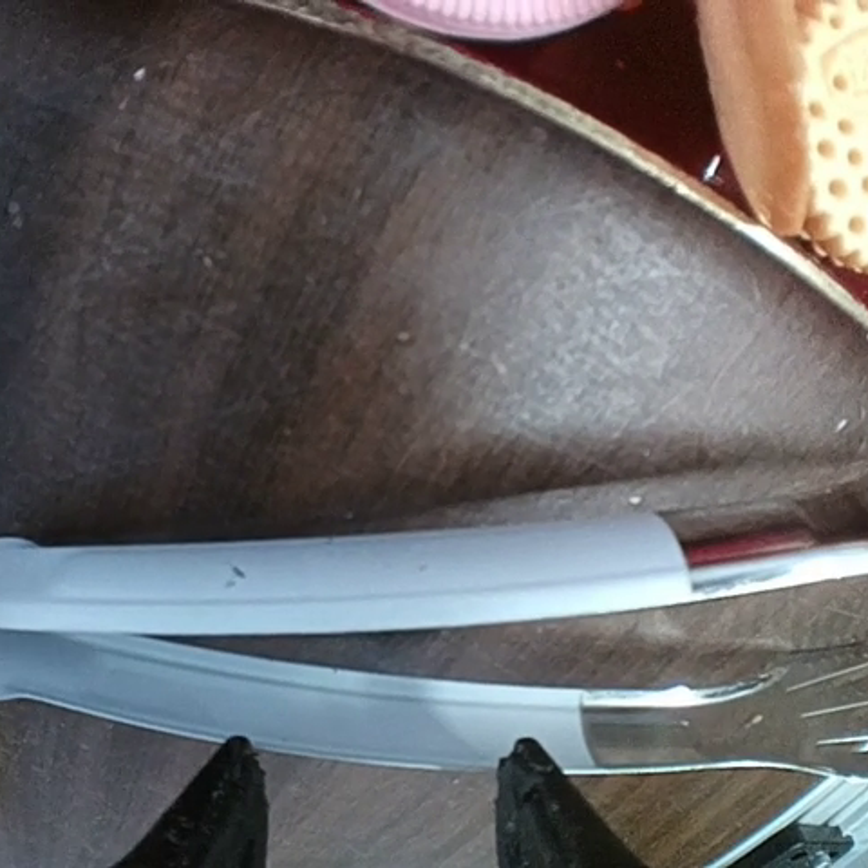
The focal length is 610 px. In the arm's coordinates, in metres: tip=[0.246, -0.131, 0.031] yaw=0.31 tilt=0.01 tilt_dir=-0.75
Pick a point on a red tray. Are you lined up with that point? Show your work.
Red tray: at (619, 80)
Spot straight below the gripper: (381, 658)
Error right in the image ≈ 0.031 m
Error up in the image ≈ 0.104 m
Image right, in the arm's axes = (cos(yaw), sin(yaw)) = (cos(0.31), sin(0.31)) = (0.952, 0.305)
Image up, in the arm's axes = (-sin(yaw), cos(yaw)) = (-0.305, 0.952)
Move = error right * image right + error up * image up = 0.031 * (0.952, 0.305) + 0.104 * (-0.305, 0.952) = (-0.002, 0.108) m
Target = tip + move = (0.246, -0.131) + (-0.002, 0.108) = (0.244, -0.023) m
Distance to move = sqrt((-0.002)^2 + 0.108^2) = 0.108 m
Lined up (within 0.02 m)? 0.108 >= 0.02, so no
